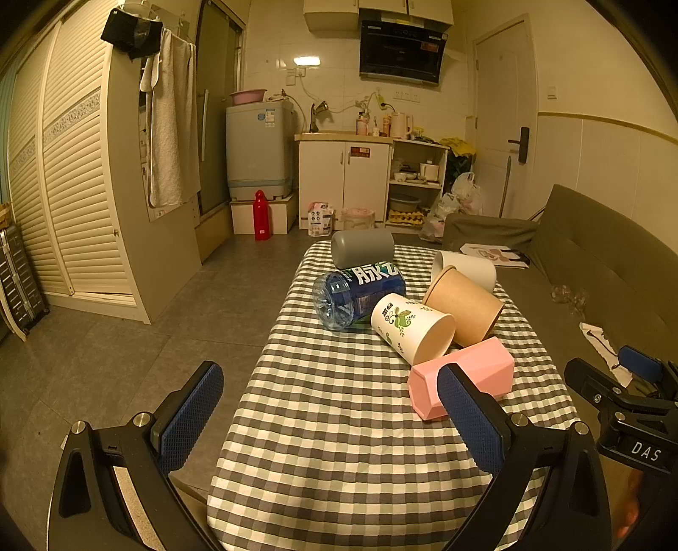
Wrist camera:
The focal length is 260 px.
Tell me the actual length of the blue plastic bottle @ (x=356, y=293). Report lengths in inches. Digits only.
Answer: 5
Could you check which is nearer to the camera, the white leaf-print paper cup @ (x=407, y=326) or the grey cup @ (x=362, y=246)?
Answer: white leaf-print paper cup
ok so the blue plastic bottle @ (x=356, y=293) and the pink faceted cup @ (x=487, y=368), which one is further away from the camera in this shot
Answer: blue plastic bottle
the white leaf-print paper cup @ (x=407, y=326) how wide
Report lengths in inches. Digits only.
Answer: 2
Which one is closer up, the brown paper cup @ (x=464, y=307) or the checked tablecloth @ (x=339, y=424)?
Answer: checked tablecloth
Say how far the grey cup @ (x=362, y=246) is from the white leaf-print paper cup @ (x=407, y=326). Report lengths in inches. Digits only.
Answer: 9
